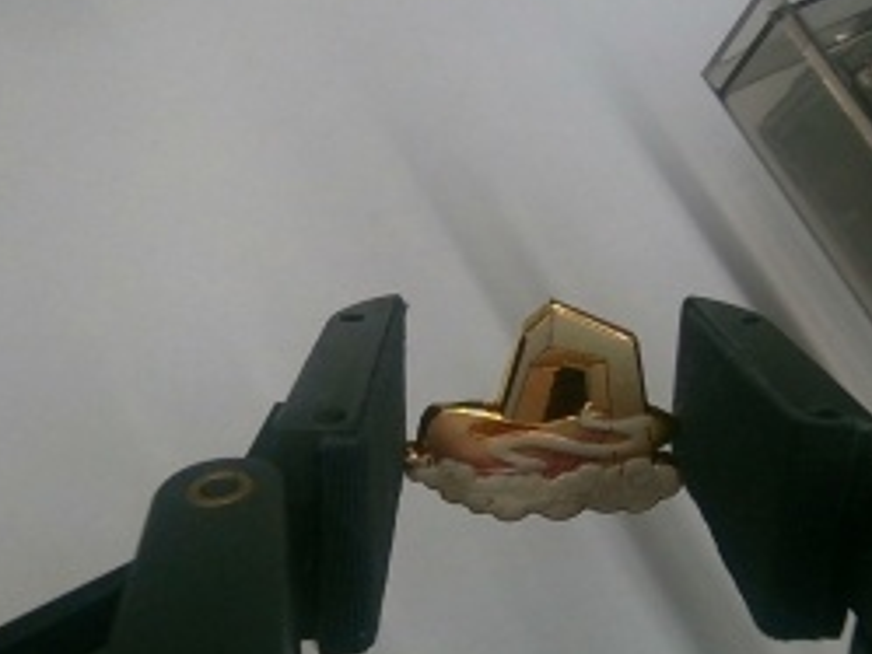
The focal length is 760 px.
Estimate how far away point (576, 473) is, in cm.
9.1
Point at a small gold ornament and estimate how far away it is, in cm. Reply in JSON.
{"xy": [548, 452], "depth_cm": 9.2}
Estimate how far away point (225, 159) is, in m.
0.21
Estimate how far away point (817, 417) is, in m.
0.07
